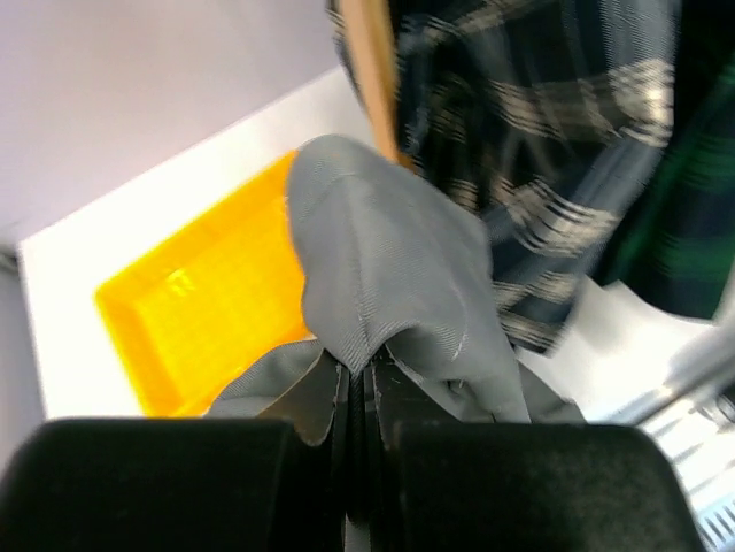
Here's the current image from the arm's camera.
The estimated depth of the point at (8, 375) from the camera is 672 millimeters.
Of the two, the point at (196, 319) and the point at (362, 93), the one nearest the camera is the point at (362, 93).
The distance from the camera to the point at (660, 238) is 352 millimeters.
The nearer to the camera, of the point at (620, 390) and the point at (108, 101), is the point at (620, 390).
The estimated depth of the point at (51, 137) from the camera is 671 millimeters.
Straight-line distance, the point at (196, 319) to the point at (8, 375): 308 millimeters.
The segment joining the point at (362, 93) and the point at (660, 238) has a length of 276 millimeters.
